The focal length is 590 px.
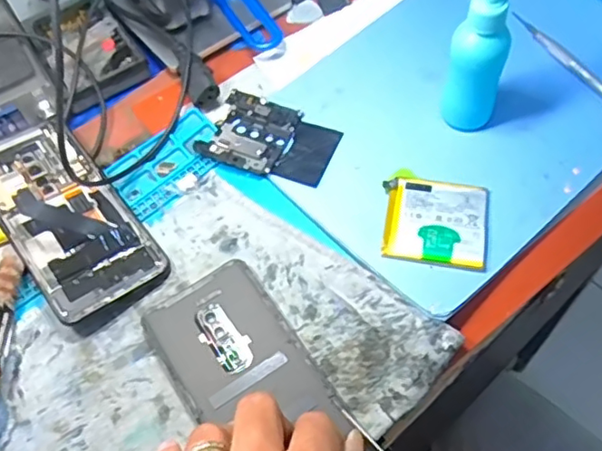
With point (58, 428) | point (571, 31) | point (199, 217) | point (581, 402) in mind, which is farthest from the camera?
point (581, 402)

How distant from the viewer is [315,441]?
0.245 metres

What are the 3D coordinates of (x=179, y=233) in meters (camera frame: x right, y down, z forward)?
(-0.080, 0.005, 0.389)

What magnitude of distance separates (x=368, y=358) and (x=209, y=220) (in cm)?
14.0

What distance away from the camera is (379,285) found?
348 mm

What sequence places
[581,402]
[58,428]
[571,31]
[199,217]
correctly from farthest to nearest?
[581,402] → [571,31] → [199,217] → [58,428]

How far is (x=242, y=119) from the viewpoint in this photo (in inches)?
16.76

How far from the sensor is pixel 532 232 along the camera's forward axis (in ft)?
1.197

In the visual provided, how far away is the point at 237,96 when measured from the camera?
1.435ft

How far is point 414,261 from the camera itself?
0.355 meters

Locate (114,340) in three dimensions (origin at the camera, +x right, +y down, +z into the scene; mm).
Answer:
(-113, 70, 356)

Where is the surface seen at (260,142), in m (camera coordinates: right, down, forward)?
(-0.029, -0.059, 0.414)

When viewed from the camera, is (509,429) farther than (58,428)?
Yes

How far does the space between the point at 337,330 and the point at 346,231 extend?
0.067 meters

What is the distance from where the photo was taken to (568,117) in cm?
40.8

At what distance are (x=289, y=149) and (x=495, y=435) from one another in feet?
1.070

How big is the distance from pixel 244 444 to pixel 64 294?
0.544ft

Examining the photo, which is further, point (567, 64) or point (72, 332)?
point (567, 64)

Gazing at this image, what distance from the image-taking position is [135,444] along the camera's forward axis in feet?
1.060

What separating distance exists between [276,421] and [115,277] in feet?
0.501

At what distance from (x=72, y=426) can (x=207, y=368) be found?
0.082 m

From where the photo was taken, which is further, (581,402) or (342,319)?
(581,402)

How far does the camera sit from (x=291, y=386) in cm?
33.0
